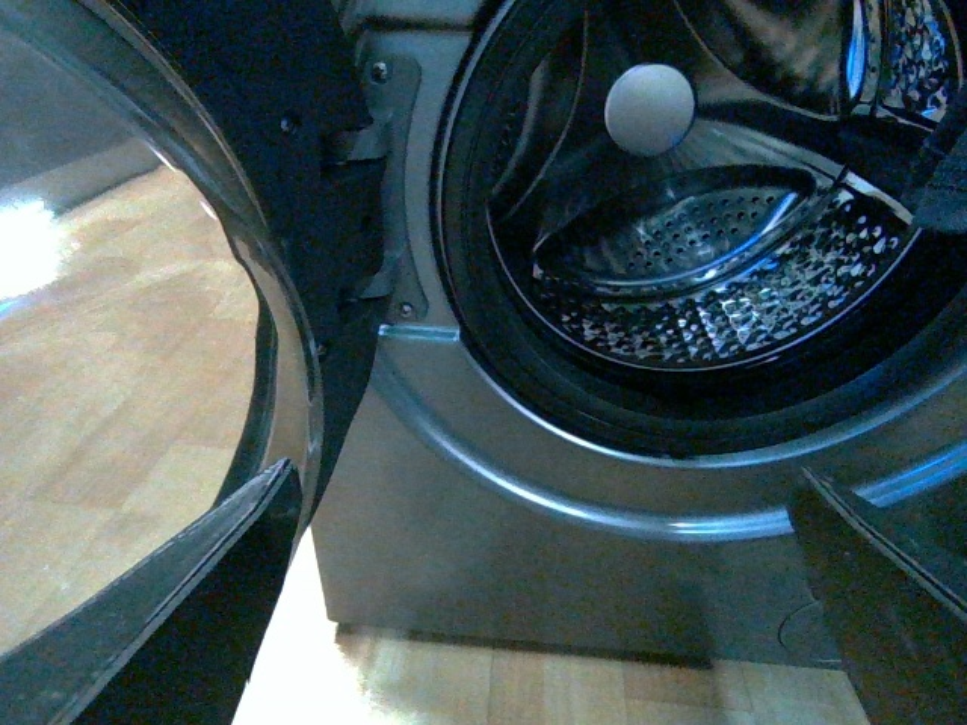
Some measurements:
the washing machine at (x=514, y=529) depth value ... 19.9in.
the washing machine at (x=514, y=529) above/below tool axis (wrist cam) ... 11.9in down.
